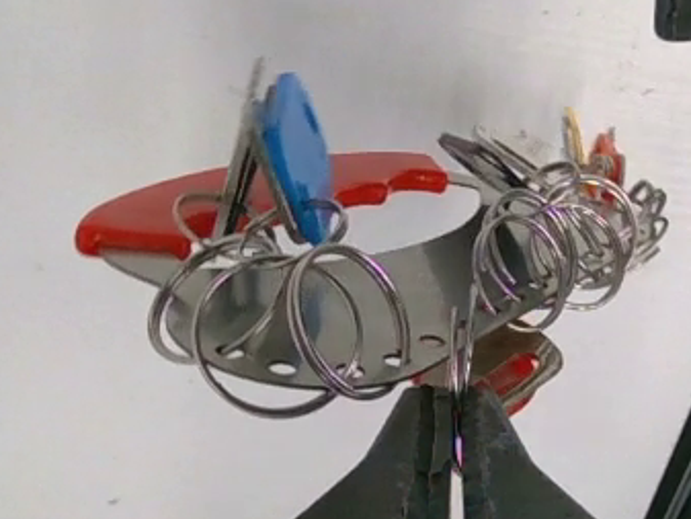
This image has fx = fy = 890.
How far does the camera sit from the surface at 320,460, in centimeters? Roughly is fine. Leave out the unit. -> 45
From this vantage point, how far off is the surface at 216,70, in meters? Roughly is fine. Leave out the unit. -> 0.35
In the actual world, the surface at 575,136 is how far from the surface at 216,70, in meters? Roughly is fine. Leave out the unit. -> 0.14
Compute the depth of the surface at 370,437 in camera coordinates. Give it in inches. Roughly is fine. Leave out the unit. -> 17
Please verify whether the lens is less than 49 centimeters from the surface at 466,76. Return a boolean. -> True
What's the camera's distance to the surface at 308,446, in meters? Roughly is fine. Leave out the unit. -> 0.44
